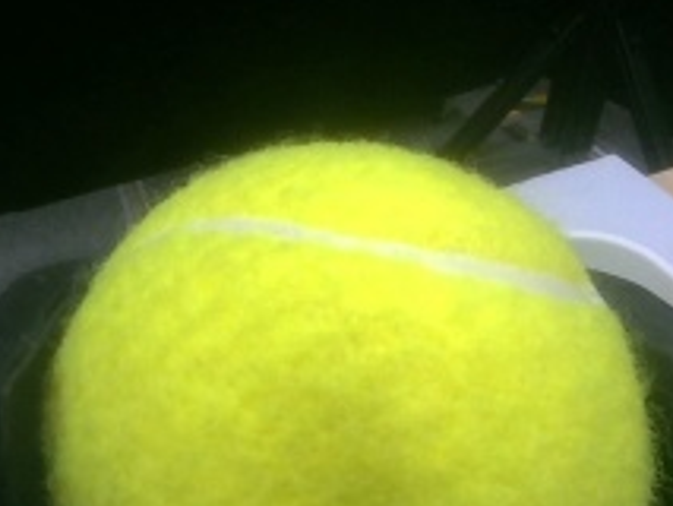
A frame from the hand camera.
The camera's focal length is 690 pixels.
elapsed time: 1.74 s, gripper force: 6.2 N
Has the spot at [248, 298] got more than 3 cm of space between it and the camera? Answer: Yes
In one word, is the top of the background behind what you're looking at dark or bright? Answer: Dark
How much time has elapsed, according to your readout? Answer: The elapsed time is 1.74 s.
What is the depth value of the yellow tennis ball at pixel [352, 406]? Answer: The depth is 6 cm.
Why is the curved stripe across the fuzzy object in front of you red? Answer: It isn't red; the stripe is white.
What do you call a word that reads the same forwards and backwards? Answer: A palindrome
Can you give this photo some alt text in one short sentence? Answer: A close-up of a fuzzy yellow tennis ball against a dark, cluttered background.
